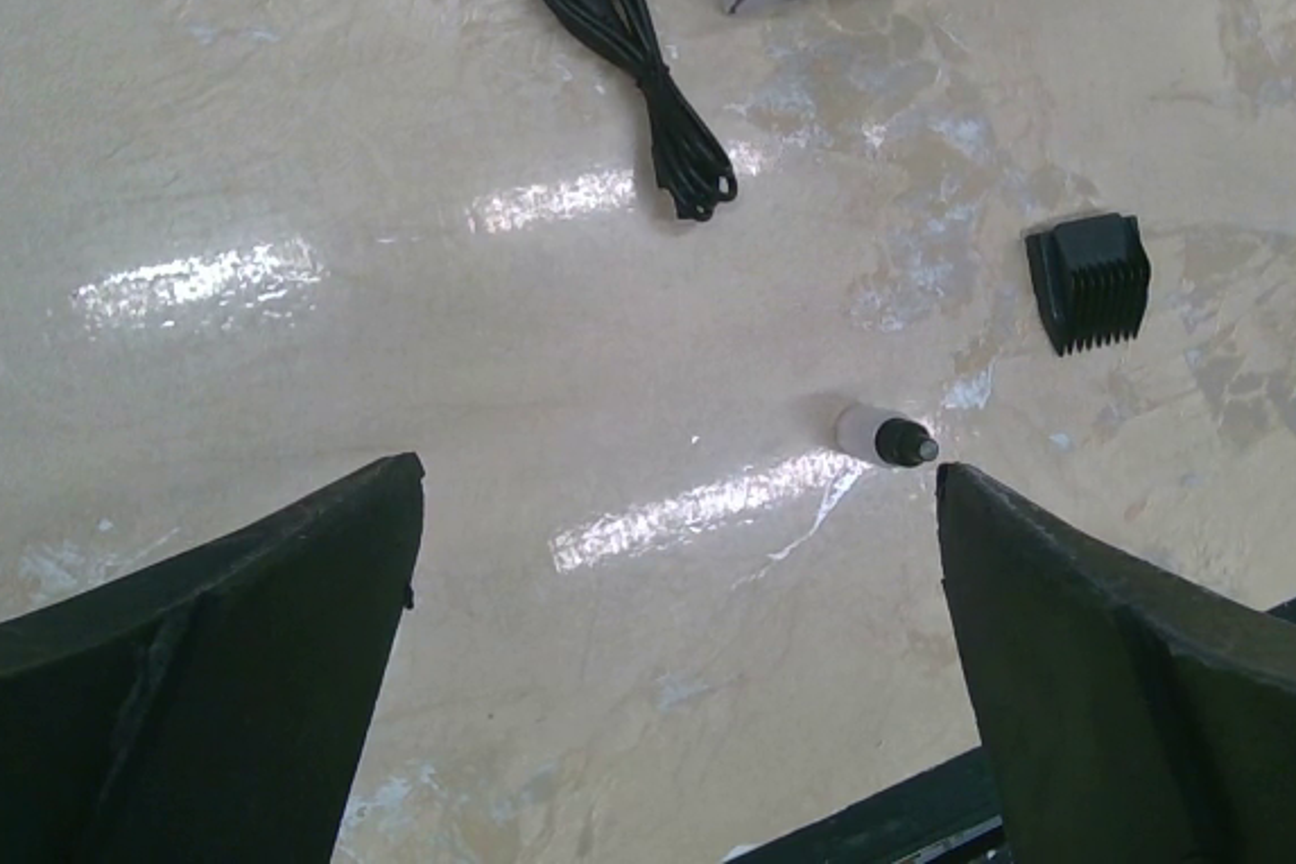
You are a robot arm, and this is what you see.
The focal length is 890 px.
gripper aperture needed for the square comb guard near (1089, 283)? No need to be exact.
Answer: 5 cm.
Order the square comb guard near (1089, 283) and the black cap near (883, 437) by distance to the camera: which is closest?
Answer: The black cap.
